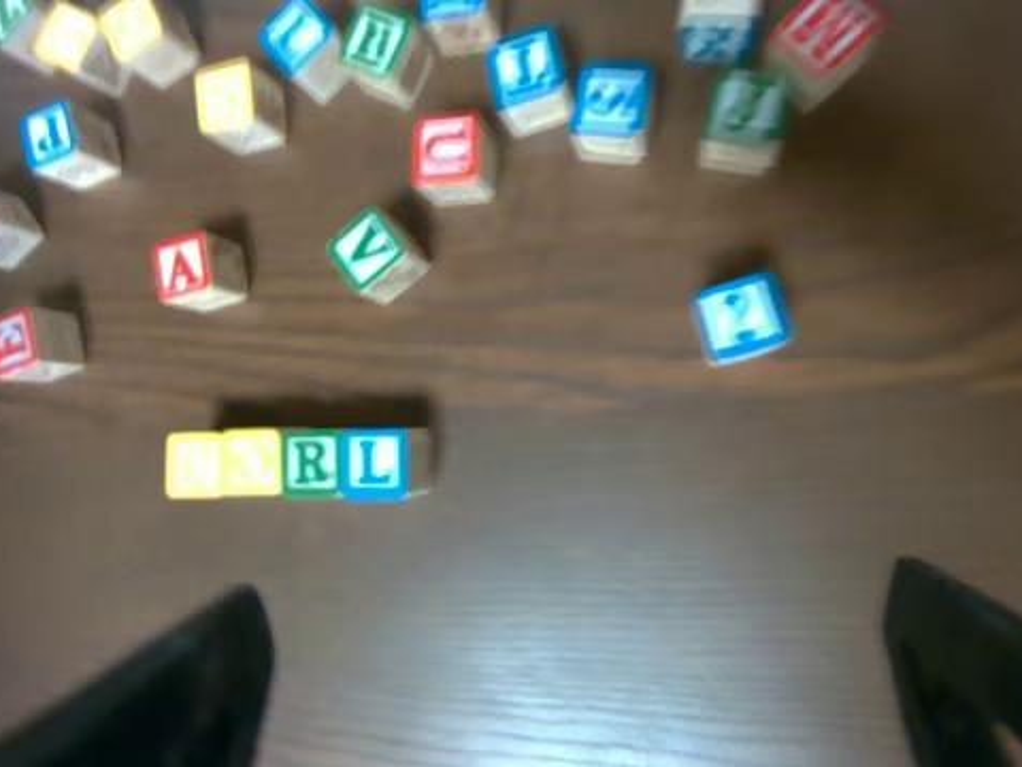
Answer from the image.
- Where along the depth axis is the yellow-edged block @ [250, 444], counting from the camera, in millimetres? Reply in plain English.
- The distance from the camera to the yellow-edged block @ [250, 444] is 316 millimetres.
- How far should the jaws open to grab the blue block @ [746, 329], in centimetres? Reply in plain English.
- The real width of the blue block @ [746, 329] is roughly 3.6 centimetres.
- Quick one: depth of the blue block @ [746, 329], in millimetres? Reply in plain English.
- In camera coordinates, the blue block @ [746, 329] has a depth of 277 millimetres.
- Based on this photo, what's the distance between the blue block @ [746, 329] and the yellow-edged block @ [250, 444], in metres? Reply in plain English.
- The estimated distance from the yellow-edged block @ [250, 444] to the blue block @ [746, 329] is 0.226 metres.
